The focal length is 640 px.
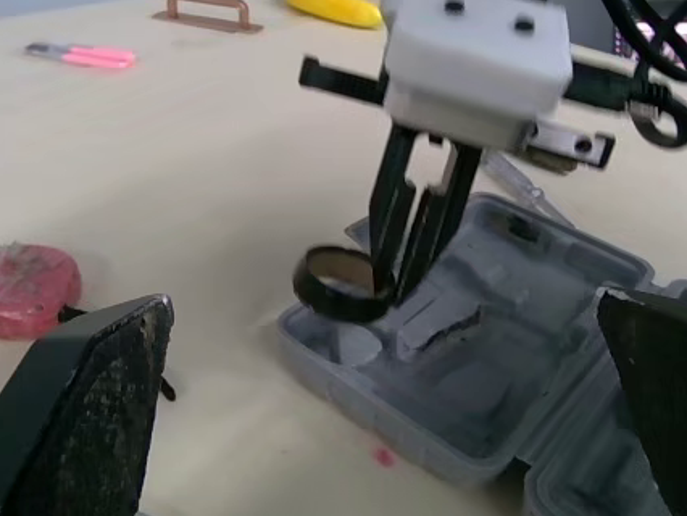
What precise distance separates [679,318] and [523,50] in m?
0.100

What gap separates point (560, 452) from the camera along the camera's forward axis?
24.9 centimetres

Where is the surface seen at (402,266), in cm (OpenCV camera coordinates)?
(2.3, 0.3, 25.2)

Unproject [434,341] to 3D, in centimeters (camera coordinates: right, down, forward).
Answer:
(4.4, 4.0, 30.9)

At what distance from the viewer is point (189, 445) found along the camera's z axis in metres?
0.257

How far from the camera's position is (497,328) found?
325 mm

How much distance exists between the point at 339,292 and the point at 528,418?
0.093m

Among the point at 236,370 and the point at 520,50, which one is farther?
the point at 236,370

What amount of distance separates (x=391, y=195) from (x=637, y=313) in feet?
0.502

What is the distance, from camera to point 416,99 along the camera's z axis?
17.1cm

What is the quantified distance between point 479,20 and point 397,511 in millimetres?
177

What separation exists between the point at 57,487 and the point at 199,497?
0.630ft

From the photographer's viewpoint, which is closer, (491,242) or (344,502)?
(344,502)

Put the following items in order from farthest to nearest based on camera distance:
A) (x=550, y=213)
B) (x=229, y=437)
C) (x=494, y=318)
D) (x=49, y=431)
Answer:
1. (x=550, y=213)
2. (x=494, y=318)
3. (x=229, y=437)
4. (x=49, y=431)

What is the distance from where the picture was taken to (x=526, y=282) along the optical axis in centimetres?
36.1

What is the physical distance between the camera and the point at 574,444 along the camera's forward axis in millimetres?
256

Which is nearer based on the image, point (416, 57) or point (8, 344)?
point (416, 57)

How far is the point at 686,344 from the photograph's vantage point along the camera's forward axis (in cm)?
7.8

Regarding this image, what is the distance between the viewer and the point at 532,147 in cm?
20.4

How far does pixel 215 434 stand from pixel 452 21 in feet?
0.608

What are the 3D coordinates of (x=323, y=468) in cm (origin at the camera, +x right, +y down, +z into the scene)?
(-0.8, 8.4, 25.5)

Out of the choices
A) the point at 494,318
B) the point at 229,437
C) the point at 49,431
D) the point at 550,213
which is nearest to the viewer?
the point at 49,431

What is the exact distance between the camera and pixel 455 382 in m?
0.289
